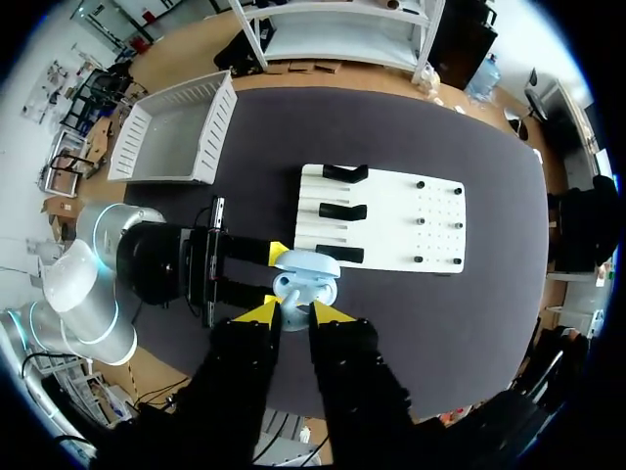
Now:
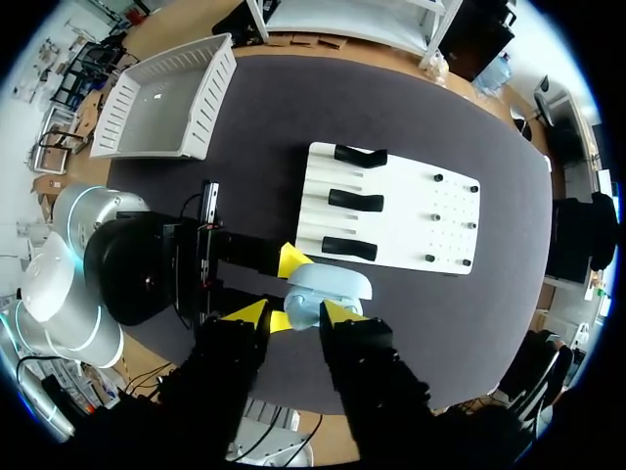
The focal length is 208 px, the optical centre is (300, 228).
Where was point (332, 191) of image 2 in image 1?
[321, 205]
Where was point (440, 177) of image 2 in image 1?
[422, 184]
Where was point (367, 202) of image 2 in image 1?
[352, 212]
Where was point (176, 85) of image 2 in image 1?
[184, 117]
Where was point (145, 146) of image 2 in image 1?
[159, 172]
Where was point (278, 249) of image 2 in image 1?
[268, 244]
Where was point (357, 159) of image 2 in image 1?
[342, 175]
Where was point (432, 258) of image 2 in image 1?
[421, 259]
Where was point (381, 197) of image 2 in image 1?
[365, 206]
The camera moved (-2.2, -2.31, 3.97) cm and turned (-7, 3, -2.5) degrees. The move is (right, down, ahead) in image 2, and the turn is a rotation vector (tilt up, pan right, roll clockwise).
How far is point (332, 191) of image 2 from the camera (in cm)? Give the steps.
Same point in image 1: (321, 205)
Lens distortion: small
Without the rotation = (321, 205) rotated by (7, -3, 2.5) degrees = (312, 180)
Parallax in x = 312 - 332 = -20 px
Pixels from centre = 312 - 300 = 12 px
Depth = (focal length × move right - pixels from centre × move ahead) / parallax = (208 × (-2.2) - 12 × 3.97) / (-20) = (-457.6 - 47.64) / (-20) = -505.24 / (-20) = 25.3 cm
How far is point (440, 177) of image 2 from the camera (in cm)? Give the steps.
Same point in image 1: (422, 184)
Lens distortion: too large to triangulate
Depth by eye ≈ 25.0 cm
